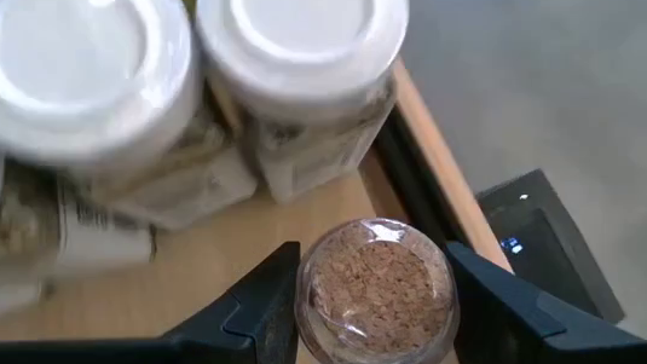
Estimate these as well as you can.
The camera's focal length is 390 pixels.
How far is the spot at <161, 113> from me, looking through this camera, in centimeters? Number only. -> 7.9
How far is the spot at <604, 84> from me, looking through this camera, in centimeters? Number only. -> 118.4
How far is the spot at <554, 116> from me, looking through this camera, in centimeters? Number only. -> 114.5
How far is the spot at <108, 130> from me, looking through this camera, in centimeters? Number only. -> 7.7
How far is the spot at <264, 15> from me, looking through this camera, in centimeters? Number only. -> 8.3
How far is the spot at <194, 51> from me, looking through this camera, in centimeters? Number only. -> 8.3
